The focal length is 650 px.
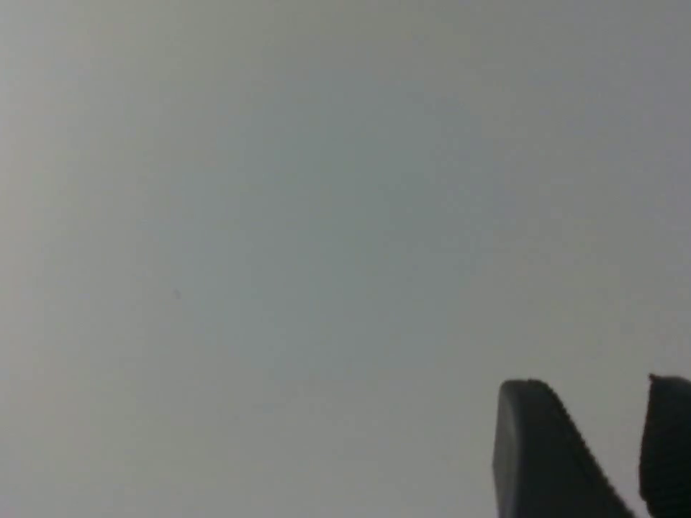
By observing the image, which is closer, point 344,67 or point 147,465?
point 344,67

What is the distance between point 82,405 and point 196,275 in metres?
0.082

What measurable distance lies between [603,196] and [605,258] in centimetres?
2.5

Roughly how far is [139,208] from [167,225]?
1.4cm

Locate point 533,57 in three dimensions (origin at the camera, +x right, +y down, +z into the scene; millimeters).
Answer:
(74, -79, 261)

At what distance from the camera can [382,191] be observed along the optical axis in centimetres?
27.2

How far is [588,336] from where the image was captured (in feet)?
0.890

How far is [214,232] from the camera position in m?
0.281

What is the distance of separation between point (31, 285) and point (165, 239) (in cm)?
6.6

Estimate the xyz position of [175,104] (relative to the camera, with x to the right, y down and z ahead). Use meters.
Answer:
(-0.072, -0.065, 0.276)

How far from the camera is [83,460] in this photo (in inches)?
11.79

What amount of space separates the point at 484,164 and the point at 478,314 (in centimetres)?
6.2

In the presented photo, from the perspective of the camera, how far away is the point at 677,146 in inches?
10.25

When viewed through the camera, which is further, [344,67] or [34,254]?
[34,254]

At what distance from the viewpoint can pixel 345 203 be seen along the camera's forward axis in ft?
0.900

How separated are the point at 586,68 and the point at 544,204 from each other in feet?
0.179

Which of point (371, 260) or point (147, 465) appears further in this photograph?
point (147, 465)

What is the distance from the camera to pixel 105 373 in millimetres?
293

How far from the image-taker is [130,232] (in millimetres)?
285

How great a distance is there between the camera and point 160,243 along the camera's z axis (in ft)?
0.931

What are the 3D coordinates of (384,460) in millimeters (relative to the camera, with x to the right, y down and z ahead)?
(17, 89, 288)
